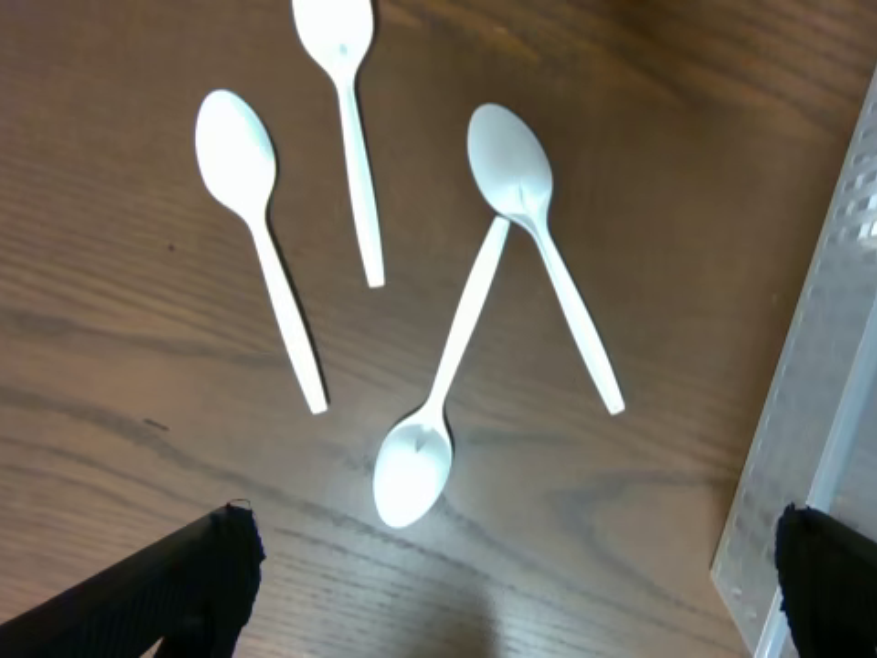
- Euclidean distance to the white spoon near (234, 147) from fingertips: 10.6 inches
